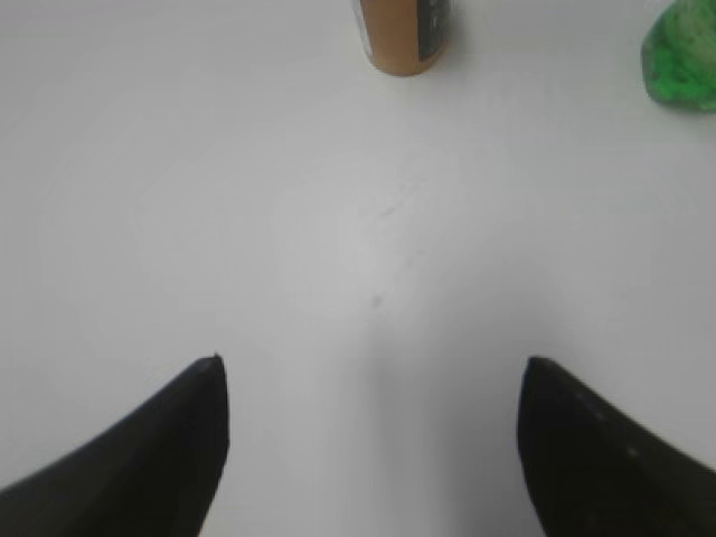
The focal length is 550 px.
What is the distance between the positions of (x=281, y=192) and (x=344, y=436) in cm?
13.4

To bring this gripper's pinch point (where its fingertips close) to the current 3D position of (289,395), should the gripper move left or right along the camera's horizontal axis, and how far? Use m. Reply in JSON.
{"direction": "left", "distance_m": 0.040}

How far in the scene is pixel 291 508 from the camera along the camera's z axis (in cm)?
28.6

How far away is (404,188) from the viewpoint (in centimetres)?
29.5

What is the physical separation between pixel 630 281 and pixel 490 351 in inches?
3.07

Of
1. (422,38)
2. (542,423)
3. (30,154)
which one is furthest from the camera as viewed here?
(30,154)

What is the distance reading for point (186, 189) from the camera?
12.14 inches

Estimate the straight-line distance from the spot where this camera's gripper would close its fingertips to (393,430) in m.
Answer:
0.175

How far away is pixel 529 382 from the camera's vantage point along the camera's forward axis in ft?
0.368

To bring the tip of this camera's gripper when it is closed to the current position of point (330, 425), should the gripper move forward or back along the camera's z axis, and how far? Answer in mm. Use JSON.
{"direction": "forward", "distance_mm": 167}

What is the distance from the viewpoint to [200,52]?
0.315 m

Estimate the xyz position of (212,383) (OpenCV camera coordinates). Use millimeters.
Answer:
(-29, 25, 107)

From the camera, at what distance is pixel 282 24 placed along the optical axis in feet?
1.022

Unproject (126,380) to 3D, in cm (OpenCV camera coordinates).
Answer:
(-12.8, 7.0, 30.2)

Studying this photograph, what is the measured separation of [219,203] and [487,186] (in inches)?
5.75

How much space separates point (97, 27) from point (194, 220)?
13.1cm

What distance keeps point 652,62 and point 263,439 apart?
270 millimetres

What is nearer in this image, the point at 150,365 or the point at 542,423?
the point at 542,423

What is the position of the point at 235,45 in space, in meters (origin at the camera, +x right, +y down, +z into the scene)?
(-0.071, -0.118, 0.313)

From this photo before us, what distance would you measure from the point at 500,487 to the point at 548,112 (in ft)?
0.634

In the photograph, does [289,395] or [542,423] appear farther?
[289,395]

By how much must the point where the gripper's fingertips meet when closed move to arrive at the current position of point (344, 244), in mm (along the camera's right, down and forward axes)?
(-12, -37, 175)

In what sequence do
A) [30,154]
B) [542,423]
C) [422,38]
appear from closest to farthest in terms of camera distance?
1. [542,423]
2. [422,38]
3. [30,154]

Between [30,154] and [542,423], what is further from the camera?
[30,154]

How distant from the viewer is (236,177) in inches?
12.04

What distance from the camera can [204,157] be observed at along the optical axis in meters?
0.309

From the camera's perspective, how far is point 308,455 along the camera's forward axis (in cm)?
28.7
